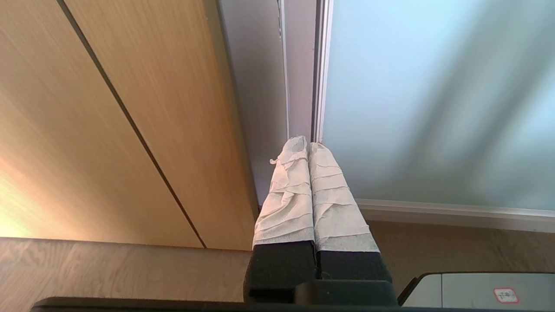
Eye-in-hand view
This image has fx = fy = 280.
The camera's distance to point (x=189, y=76) comes out to 55 cm.
Point (x=275, y=72) is more remote from the camera than point (x=115, y=58) by 15 cm.
The range from the camera to point (x=166, y=70) is 54 cm.
Measured from the camera, point (x=243, y=72) is 69 cm away.
Along the optical axis, point (x=91, y=147) lies beyond point (x=86, y=31) by 25 cm.
